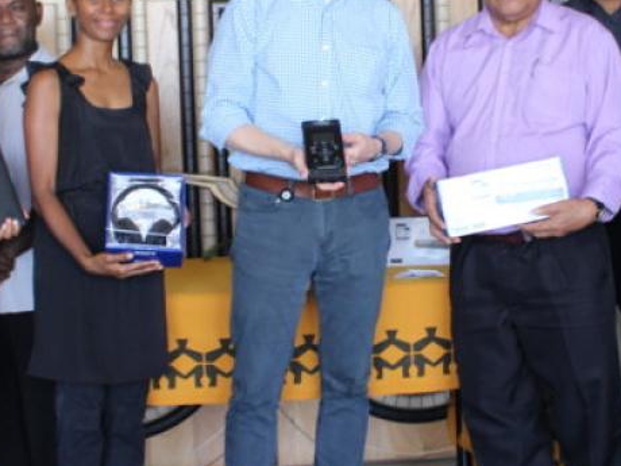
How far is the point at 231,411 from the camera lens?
3629 mm

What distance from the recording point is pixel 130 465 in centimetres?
357

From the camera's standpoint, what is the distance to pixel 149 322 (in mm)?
3495

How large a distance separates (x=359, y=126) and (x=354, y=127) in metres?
0.01

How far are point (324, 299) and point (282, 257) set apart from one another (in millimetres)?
185

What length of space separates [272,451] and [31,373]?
0.66 meters

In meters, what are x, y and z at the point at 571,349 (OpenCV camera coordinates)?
(0.69, 0.31, 3.59)

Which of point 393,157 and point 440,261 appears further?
point 440,261

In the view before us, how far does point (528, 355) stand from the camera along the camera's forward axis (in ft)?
12.1

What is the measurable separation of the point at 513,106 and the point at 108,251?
1114 millimetres

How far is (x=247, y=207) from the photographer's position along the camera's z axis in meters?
3.50

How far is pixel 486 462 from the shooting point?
12.3 ft

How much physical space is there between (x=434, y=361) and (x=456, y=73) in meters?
0.89

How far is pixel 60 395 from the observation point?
3.51m

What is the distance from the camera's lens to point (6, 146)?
3777mm

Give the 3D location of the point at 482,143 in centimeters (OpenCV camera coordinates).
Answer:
(46, -24, 358)

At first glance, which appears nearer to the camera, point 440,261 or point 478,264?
point 478,264

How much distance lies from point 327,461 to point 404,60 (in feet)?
3.57

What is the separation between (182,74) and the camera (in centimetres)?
514

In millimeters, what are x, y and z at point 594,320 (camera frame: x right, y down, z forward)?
(755, 233, 3594)
